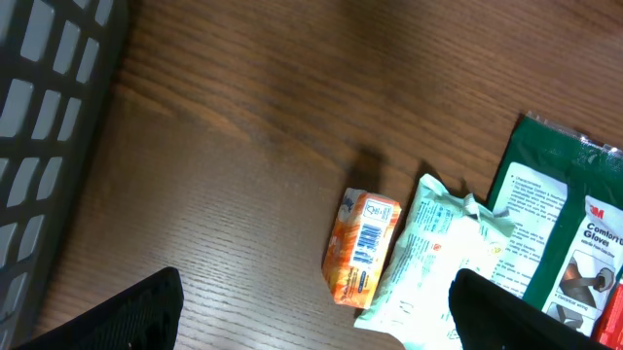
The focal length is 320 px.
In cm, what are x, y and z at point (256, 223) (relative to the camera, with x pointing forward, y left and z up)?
(24.9, 4.5, -3.8)

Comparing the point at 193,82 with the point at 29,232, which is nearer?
the point at 29,232

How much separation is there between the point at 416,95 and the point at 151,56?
0.21 meters

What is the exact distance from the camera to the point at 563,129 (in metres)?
0.27

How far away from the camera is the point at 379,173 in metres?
0.26

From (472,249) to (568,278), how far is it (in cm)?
9.9

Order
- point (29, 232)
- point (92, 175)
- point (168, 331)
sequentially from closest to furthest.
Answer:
point (168, 331) → point (29, 232) → point (92, 175)

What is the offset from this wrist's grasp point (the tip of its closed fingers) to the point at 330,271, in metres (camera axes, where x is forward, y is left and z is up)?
(0.129, -0.012, -0.035)

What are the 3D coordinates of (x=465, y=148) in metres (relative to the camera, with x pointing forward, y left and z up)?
(0.265, -0.127, 0.022)

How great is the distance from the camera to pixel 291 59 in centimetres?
24.8

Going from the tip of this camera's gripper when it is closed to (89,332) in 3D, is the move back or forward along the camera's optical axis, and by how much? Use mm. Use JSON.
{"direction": "back", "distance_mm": 36}

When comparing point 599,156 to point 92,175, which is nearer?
point 92,175

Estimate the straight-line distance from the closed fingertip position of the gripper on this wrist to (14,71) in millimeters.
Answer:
152

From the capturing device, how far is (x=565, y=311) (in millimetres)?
258

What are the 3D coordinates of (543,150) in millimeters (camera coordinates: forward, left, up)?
(266, -195, 21)

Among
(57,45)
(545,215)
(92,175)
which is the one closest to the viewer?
(57,45)

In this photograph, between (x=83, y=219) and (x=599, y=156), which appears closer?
(x=83, y=219)

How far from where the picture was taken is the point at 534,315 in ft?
0.21

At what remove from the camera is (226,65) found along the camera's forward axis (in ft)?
0.80

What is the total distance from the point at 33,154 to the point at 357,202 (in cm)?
18.3

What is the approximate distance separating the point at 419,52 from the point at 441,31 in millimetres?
27

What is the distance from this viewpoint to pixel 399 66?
258mm

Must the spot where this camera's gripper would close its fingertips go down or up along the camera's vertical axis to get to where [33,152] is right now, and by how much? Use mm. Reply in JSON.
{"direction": "up", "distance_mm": 45}

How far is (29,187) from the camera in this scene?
0.17 meters

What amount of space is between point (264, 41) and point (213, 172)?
11.0 cm

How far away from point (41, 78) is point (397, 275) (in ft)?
0.80

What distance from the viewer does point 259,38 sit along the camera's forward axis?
24.6 cm
